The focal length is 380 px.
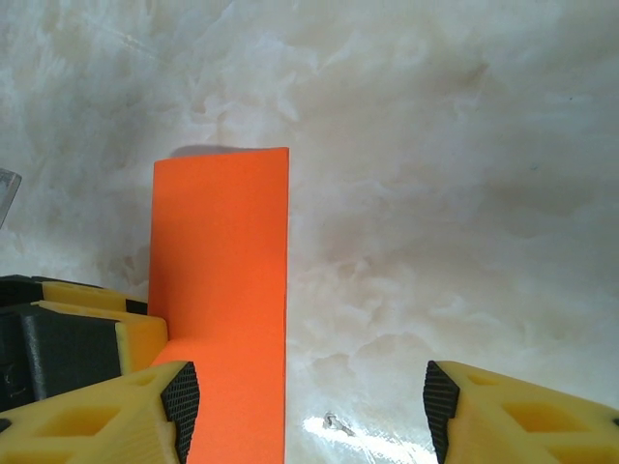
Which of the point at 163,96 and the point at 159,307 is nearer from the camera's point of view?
the point at 159,307

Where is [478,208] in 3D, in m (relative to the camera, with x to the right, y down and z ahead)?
(0.062, -0.010, 0.140)

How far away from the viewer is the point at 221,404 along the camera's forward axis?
0.676 feet

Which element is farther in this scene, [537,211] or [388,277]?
[388,277]

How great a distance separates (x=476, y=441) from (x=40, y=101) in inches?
17.26

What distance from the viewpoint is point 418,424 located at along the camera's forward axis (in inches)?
5.82

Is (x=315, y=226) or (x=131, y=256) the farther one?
(x=131, y=256)

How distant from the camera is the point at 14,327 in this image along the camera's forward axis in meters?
0.156

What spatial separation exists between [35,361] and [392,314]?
150 mm

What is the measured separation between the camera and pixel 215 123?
0.721ft

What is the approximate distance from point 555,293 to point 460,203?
0.143ft

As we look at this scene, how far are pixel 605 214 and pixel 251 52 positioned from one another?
179 millimetres

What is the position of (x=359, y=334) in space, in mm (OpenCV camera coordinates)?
(21, 42, 163)

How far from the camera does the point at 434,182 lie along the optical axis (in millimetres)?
149

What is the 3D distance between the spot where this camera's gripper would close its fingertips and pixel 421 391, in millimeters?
74

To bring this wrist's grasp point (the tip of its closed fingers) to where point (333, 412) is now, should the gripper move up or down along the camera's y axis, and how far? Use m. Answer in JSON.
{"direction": "down", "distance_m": 0.043}

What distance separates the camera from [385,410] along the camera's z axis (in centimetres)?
15.5

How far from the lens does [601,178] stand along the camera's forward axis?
4.71 inches

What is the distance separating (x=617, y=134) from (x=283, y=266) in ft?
0.452

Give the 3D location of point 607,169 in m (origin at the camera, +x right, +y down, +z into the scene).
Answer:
(0.094, -0.021, 0.119)

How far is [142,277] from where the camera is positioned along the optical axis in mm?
252

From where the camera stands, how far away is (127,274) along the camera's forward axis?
26.2 cm

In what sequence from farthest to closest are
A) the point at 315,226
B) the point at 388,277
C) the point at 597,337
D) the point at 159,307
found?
the point at 159,307 → the point at 315,226 → the point at 388,277 → the point at 597,337

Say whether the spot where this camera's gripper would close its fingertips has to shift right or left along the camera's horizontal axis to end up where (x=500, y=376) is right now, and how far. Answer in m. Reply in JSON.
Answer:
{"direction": "right", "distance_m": 0.040}

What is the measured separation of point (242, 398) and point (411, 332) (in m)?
0.101

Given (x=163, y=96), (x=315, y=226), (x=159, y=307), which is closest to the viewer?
(x=315, y=226)

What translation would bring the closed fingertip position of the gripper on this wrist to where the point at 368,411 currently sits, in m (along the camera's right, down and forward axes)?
(0.024, 0.039, 0.066)
